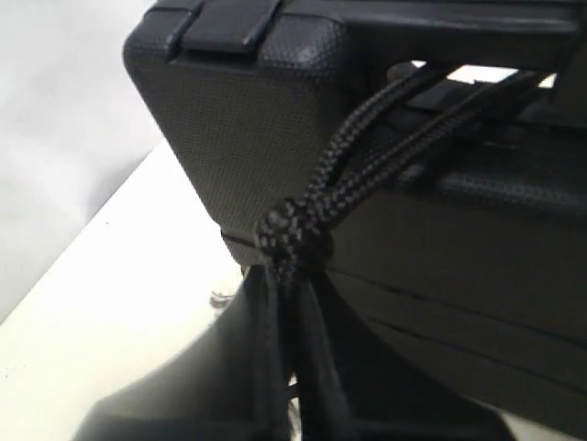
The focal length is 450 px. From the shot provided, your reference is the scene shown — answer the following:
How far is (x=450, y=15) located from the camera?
0.120 m

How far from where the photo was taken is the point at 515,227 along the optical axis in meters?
0.132

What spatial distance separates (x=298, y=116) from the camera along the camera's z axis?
0.145m

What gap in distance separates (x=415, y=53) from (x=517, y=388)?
16.8 cm

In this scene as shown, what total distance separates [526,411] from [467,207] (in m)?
0.152

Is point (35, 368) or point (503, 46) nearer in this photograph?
point (503, 46)

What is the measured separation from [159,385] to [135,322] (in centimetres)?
32.1

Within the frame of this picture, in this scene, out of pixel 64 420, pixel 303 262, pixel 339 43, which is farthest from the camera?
pixel 64 420

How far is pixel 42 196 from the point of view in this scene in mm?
393

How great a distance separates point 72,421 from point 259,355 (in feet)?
1.048

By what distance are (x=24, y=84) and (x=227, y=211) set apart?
0.821ft

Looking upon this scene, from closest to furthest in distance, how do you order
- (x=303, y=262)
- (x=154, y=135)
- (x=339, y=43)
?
(x=303, y=262) < (x=339, y=43) < (x=154, y=135)

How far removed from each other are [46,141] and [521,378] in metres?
0.383

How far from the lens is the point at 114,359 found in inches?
13.45

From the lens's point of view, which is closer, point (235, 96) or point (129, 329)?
point (235, 96)

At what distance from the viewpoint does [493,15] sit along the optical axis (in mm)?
115

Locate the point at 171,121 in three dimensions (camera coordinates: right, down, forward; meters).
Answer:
(-0.048, -0.031, 0.180)

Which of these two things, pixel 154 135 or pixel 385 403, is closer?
pixel 385 403

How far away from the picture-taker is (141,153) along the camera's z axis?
0.471 metres

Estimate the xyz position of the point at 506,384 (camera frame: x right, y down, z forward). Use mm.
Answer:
(100, 86, 213)

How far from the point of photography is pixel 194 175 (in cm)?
20.4

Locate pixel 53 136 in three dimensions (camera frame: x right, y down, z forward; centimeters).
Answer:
(-20.5, -5.5, 39.1)

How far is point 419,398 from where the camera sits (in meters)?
0.061
